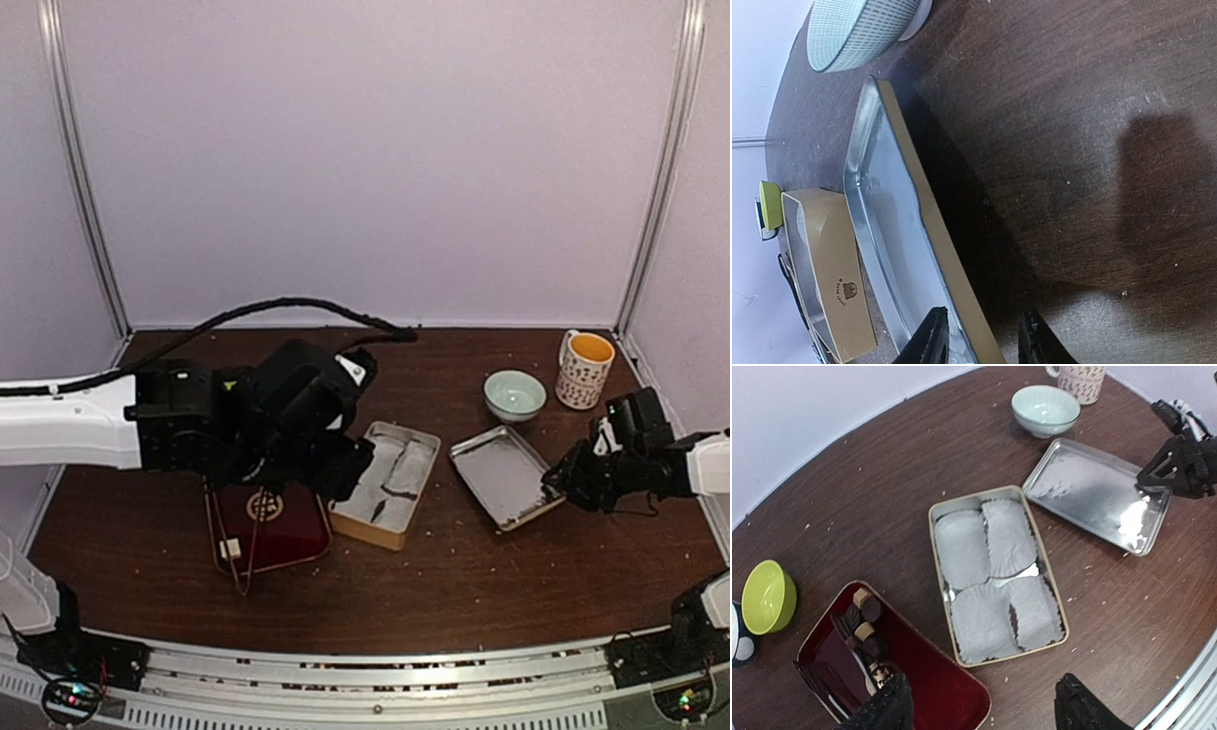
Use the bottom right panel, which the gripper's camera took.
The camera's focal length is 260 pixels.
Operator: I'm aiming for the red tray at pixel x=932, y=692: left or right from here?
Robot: left
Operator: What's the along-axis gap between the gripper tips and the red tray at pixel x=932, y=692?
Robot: around 112 mm
